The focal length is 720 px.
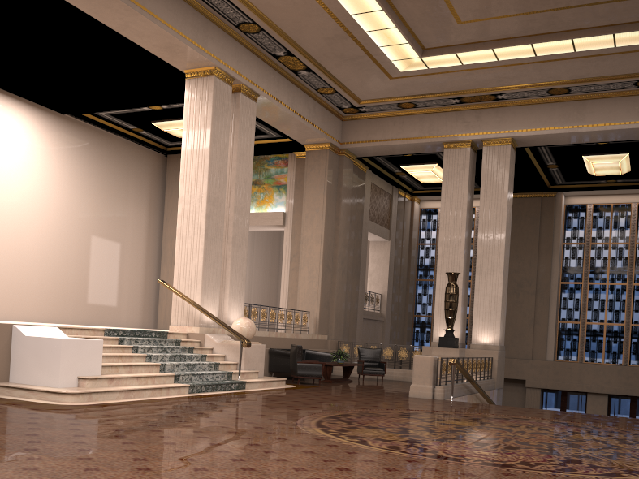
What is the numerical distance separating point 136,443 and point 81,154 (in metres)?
14.6

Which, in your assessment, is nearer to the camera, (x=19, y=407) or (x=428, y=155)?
(x=19, y=407)

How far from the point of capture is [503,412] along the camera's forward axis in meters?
11.3

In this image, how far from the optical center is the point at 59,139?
61.0 feet

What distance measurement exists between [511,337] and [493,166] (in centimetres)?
795

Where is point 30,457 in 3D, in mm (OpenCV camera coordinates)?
(-2188, 1639, 5187)

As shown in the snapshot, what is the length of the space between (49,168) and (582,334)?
689 inches

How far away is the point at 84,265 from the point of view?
756 inches

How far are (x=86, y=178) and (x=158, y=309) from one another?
4.63 meters

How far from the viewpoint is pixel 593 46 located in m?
15.5

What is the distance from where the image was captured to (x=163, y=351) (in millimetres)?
12571

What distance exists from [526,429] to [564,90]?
10.9 meters

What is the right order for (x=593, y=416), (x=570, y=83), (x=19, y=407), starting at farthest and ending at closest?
1. (x=570, y=83)
2. (x=593, y=416)
3. (x=19, y=407)

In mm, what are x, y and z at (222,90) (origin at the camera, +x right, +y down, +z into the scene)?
(-2002, -3042, 15218)

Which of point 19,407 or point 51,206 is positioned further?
point 51,206

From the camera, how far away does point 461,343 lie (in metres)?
18.7

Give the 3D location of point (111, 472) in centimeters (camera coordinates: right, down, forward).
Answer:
(-147, 164, 485)

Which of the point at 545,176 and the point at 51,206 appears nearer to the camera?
the point at 51,206

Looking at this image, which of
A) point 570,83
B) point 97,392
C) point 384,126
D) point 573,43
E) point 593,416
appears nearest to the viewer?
point 97,392

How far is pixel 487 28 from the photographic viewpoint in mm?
15185

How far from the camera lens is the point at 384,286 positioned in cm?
2461

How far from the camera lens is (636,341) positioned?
23.5m

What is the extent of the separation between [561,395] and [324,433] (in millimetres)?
18133
